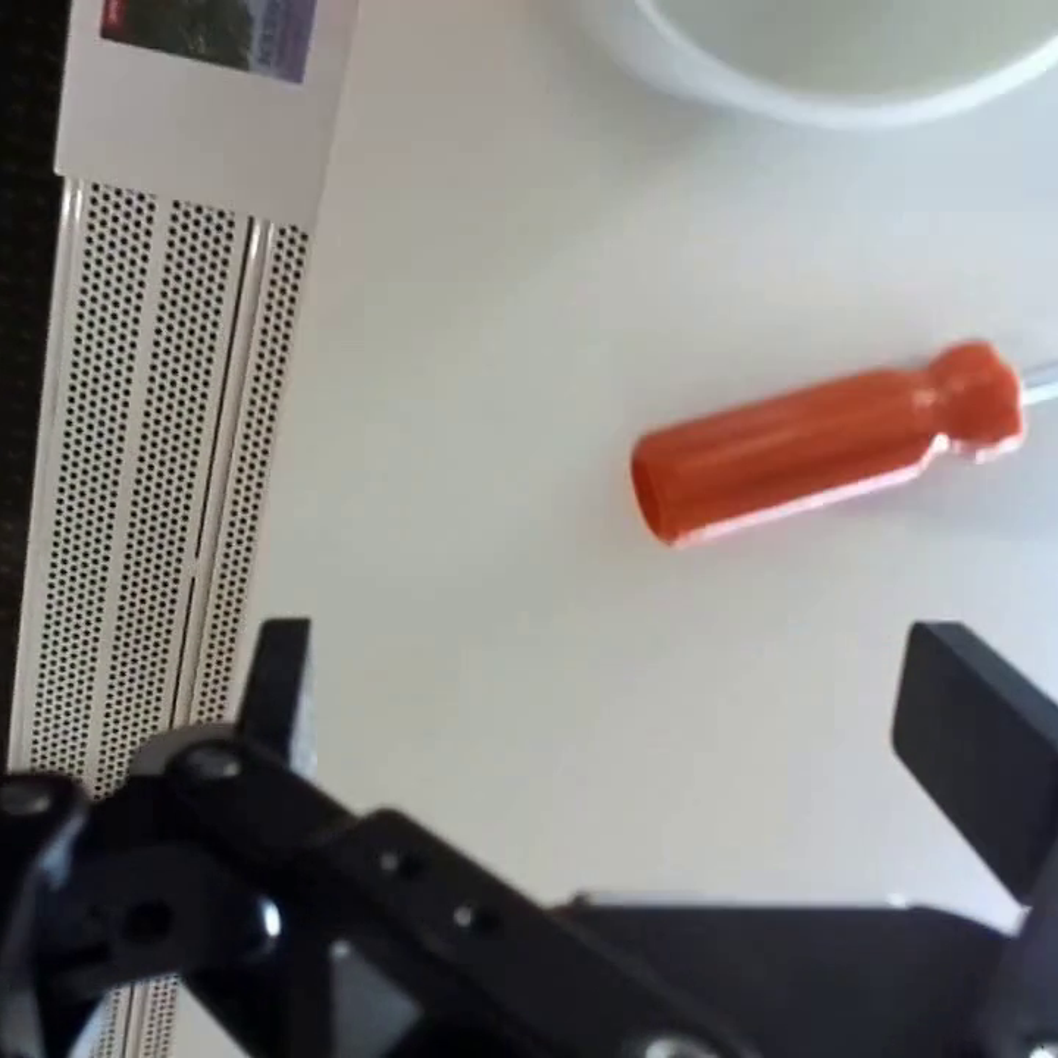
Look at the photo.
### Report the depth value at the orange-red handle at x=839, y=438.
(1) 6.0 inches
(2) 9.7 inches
2

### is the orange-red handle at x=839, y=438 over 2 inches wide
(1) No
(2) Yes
1

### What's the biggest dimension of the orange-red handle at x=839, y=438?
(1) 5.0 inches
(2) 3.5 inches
2

